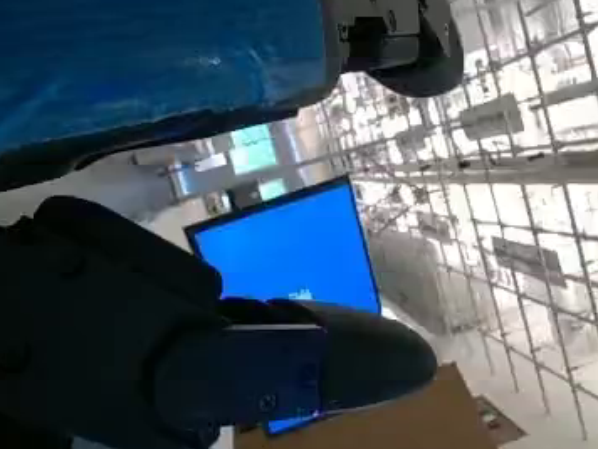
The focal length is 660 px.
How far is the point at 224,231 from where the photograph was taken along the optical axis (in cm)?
148.0

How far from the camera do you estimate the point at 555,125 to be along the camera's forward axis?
420.8 cm

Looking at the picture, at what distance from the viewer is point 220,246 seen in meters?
1.483

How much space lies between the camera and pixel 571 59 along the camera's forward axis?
3831 millimetres

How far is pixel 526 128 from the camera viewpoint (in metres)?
4.544

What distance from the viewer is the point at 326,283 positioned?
1.510 metres
